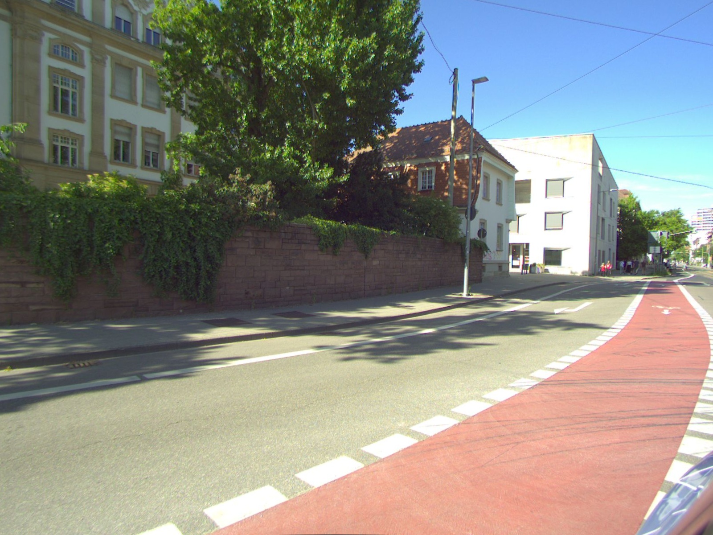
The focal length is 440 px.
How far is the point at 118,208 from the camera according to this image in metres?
9.45

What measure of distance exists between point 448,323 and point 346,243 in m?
5.00

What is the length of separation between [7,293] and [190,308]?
12.1 ft

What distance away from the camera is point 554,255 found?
52926 millimetres

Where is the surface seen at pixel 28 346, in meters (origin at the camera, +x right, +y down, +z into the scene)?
(-5.27, 1.22, 6.89)

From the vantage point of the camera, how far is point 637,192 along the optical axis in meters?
71.8

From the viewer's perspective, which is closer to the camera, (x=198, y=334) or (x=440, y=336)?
(x=198, y=334)

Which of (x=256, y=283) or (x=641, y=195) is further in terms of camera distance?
(x=641, y=195)

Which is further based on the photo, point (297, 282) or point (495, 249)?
point (495, 249)

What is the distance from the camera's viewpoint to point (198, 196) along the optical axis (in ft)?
35.5

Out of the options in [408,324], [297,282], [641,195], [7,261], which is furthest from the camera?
[641,195]

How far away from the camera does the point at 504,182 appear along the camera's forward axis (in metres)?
33.1

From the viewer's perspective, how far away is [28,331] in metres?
7.91

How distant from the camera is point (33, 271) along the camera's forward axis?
846cm

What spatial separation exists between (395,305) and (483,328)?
13.0 feet

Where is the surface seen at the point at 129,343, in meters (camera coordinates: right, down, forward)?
(-3.92, 1.26, 7.48)

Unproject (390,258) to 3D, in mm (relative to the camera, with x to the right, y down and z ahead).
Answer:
(1333, -343, 17503)

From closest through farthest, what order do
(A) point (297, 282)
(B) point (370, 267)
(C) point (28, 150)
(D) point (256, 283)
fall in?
(D) point (256, 283) → (A) point (297, 282) → (B) point (370, 267) → (C) point (28, 150)

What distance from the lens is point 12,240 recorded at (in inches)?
327

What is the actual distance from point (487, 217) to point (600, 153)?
84.0 feet

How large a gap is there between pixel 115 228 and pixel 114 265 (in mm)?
780

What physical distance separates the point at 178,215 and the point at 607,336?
31.9 ft

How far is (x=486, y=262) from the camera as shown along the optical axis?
29868mm
